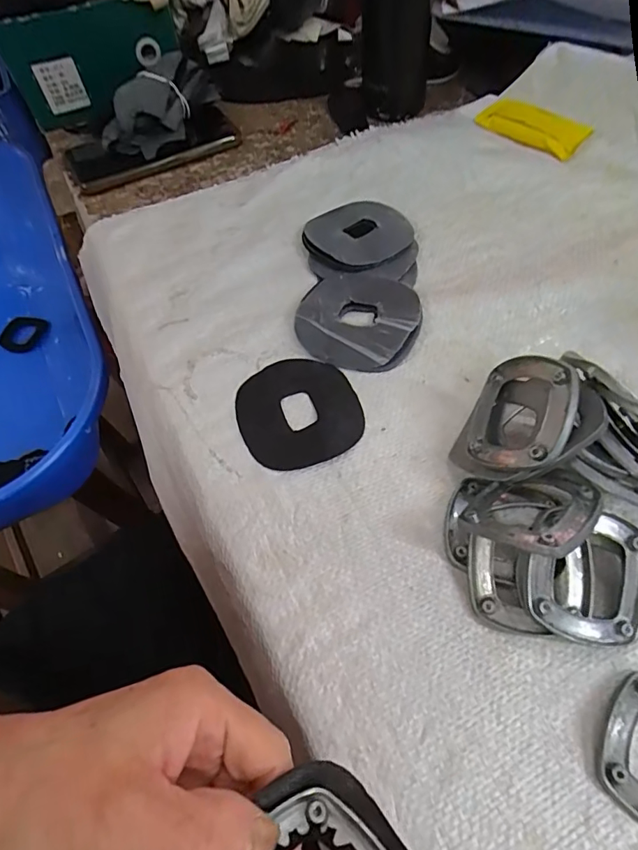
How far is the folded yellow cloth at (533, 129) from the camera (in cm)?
45.5
